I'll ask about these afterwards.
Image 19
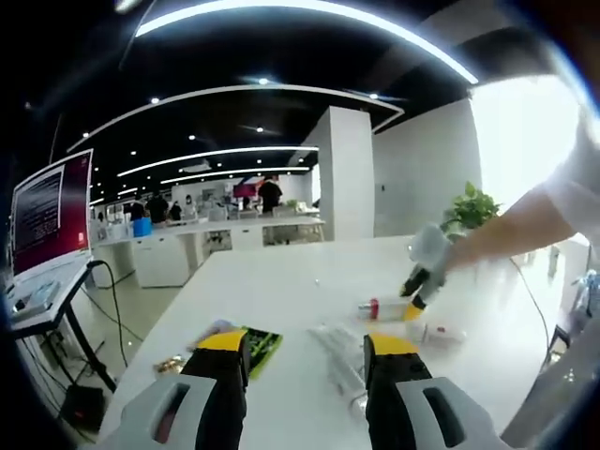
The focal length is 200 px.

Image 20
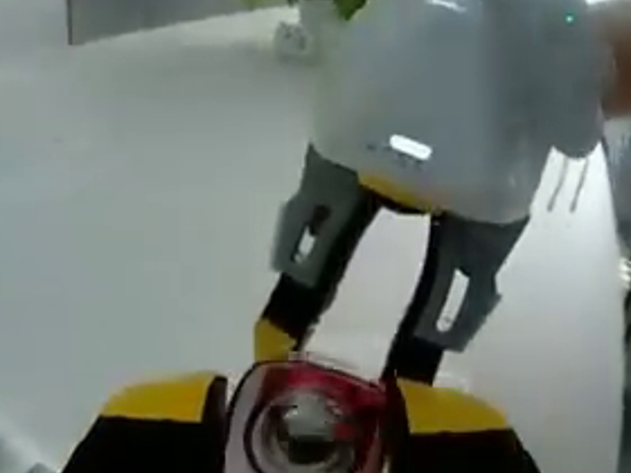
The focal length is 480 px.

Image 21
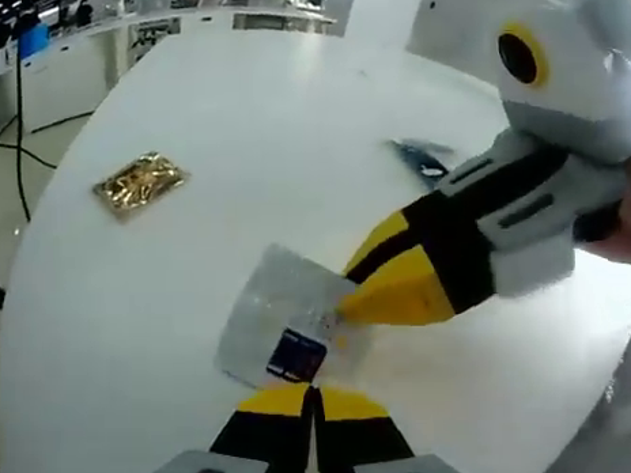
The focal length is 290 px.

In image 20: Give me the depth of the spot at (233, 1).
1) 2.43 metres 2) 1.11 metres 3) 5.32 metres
1
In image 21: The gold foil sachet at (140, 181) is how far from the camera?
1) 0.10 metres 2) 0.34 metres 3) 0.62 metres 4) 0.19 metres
4
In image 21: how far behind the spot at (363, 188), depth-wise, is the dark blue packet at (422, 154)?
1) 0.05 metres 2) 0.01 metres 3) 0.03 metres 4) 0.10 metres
1
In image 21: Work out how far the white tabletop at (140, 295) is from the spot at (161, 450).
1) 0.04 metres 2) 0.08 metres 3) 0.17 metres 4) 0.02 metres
2
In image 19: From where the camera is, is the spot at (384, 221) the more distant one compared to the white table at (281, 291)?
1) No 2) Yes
2
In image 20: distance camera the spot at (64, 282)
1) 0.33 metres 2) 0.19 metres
1
